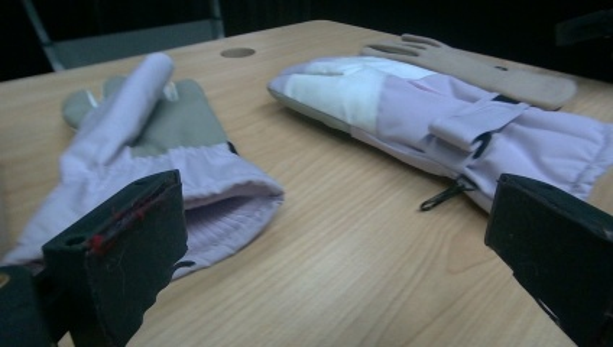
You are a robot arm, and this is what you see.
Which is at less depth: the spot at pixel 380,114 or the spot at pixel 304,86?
The spot at pixel 380,114
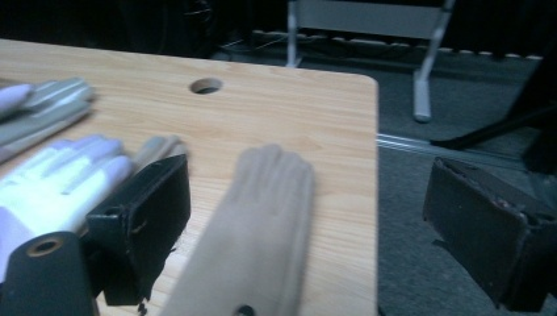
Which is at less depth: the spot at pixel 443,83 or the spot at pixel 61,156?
The spot at pixel 61,156
